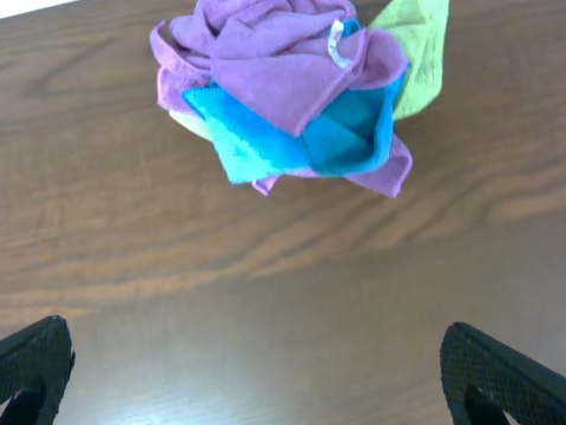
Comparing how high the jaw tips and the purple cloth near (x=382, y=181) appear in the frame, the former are lower.
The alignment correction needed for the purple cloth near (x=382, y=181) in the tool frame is 4.2 inches right and 1.5 inches down.
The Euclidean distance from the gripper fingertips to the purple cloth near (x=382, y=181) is 10.0 inches.
